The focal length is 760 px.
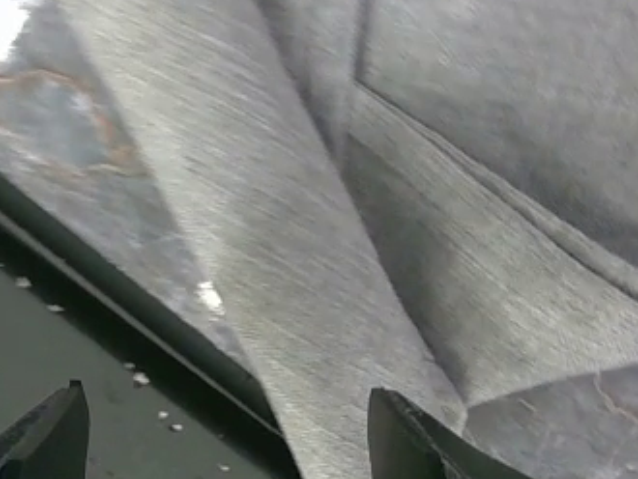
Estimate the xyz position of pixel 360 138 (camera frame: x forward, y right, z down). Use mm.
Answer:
(185, 9, -24)

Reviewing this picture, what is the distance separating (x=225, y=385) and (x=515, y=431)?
8.4cm

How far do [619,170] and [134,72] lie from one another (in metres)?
0.11

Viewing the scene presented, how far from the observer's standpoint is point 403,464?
117 millimetres

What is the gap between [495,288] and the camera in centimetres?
19.1

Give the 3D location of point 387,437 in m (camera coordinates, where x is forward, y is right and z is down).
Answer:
(0.129, 0.012, 0.034)

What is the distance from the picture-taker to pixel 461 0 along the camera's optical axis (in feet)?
0.56

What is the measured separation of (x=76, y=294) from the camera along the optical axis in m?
0.21

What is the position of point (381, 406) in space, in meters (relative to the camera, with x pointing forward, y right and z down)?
(0.136, 0.011, 0.030)

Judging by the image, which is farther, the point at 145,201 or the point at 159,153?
the point at 145,201

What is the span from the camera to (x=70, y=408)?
0.415ft

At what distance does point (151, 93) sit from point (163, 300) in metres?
0.06

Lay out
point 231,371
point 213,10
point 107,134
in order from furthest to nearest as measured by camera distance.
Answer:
1. point 231,371
2. point 107,134
3. point 213,10

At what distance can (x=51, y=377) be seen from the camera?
0.22 meters

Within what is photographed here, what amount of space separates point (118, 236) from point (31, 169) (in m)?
0.03

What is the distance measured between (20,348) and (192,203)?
0.08 meters

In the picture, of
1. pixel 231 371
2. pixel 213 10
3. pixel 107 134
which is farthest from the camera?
pixel 231 371

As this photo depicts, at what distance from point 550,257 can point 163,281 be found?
3.89 inches

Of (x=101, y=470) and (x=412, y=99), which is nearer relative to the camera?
(x=412, y=99)

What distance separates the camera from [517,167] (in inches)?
7.29

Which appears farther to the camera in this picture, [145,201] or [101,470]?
[101,470]

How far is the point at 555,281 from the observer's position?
0.18 meters

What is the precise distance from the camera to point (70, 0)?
0.16 meters
